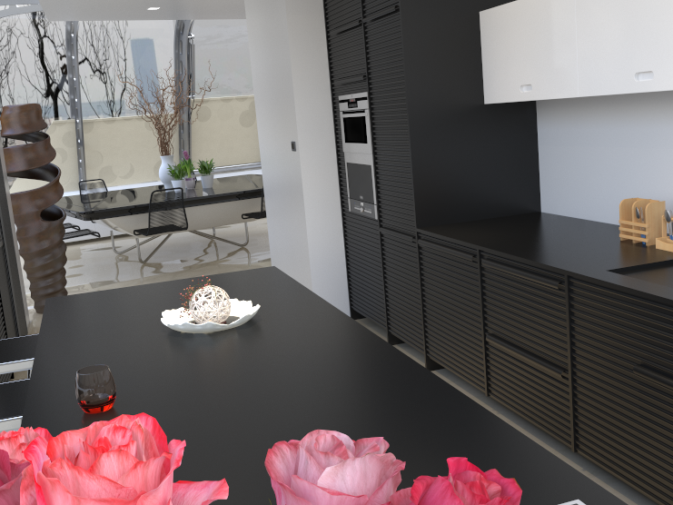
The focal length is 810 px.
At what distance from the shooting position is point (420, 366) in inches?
84.4

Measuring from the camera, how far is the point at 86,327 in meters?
2.92

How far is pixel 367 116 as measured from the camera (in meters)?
5.08

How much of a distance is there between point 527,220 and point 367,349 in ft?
7.96

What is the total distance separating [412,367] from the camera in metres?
2.14

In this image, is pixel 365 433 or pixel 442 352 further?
pixel 442 352

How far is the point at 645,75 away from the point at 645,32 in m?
0.18

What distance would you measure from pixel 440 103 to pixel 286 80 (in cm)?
168

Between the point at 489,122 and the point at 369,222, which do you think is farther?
the point at 369,222

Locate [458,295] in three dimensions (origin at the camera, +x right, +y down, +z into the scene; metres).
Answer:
(0.64, 0.23, 4.18)

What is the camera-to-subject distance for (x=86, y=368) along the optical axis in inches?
81.3

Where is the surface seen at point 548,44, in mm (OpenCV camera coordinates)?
(1033, -1018, 3886)

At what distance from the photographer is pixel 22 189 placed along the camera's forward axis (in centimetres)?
1155

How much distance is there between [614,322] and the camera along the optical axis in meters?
2.91

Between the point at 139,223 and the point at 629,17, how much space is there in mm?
6662

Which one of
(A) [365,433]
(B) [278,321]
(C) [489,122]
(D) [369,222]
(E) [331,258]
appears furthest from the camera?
(E) [331,258]

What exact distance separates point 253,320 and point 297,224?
3344 mm

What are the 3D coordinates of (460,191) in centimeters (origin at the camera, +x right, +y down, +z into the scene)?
(71, -35, 462)

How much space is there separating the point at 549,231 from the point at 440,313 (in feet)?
2.52

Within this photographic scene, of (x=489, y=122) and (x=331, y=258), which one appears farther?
(x=331, y=258)

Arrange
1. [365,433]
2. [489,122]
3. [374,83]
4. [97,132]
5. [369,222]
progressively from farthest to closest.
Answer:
1. [97,132]
2. [369,222]
3. [374,83]
4. [489,122]
5. [365,433]

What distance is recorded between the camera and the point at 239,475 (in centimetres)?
159

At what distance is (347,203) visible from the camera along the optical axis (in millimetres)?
5786
